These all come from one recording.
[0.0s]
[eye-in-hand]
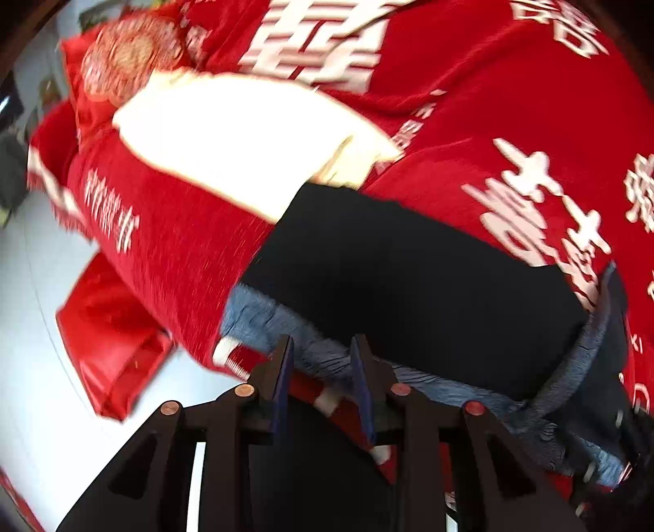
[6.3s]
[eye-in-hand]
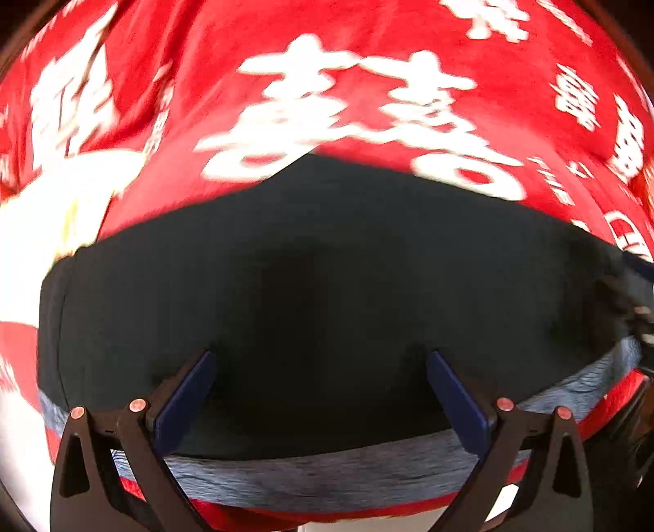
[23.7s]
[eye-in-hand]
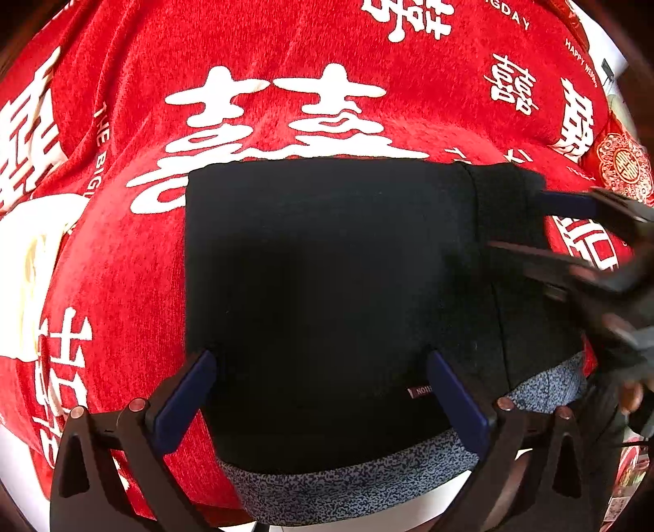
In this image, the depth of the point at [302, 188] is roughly thirteen centimetres.
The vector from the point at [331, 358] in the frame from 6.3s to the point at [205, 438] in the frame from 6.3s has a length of eight centimetres.
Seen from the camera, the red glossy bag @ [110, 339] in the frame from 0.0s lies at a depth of forty-five centimetres.
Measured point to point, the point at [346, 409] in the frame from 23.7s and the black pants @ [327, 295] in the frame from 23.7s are five centimetres apart.
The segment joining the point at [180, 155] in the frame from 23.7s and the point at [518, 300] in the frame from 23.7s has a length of thirty-nine centimetres.
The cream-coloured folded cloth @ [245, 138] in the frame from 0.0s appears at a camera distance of twenty-nine centimetres.
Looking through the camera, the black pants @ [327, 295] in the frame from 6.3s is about thirteen centimetres away.
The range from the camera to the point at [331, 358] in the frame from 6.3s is twelve centimetres.
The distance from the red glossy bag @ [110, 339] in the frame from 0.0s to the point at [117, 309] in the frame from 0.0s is eleven centimetres.
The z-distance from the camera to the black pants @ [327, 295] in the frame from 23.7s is twelve centimetres.
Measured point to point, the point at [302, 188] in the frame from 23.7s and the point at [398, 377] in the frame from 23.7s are eleven centimetres apart.
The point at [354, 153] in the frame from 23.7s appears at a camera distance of twenty-six centimetres.
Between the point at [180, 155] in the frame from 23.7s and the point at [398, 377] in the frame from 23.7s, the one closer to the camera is the point at [398, 377] in the frame from 23.7s.
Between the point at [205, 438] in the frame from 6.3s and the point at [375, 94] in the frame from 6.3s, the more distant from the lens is the point at [375, 94] in the frame from 6.3s.
